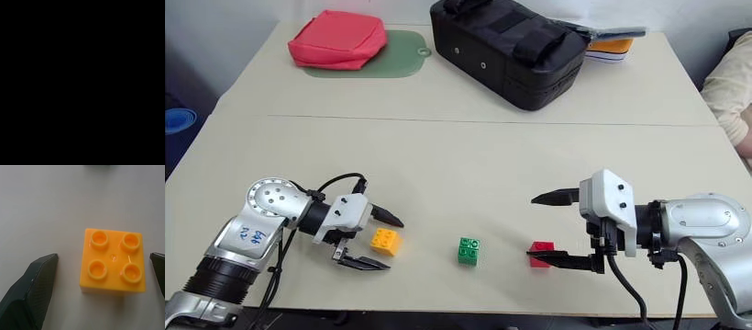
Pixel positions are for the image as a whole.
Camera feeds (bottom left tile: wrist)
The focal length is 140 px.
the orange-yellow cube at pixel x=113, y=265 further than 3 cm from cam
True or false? True
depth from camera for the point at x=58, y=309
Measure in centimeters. 8.9 cm
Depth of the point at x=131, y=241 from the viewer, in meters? 0.083 m
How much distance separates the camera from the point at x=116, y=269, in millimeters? 76 mm
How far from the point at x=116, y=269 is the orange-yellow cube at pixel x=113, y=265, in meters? 0.003 m
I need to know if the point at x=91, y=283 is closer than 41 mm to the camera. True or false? False
